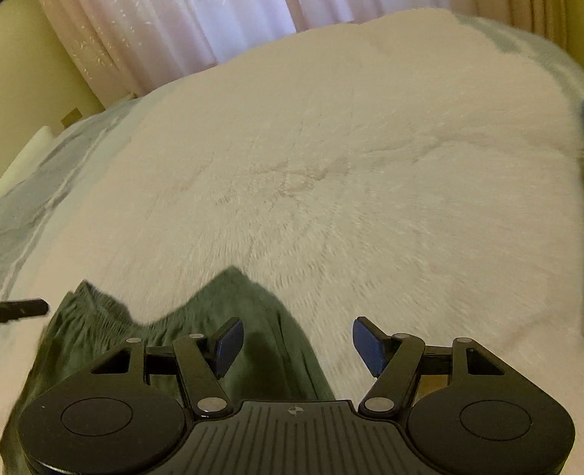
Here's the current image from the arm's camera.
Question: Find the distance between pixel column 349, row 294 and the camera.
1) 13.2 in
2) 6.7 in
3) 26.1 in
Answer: 2)

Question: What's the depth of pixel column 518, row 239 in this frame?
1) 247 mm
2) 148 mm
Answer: 2)

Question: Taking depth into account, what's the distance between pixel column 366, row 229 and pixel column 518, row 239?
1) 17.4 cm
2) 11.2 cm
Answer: 2)

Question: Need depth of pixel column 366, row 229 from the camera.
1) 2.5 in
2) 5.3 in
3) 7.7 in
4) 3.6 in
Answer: 3)

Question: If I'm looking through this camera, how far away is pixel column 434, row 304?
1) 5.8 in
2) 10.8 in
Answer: 1)

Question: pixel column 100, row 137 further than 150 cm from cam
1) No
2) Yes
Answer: 1)

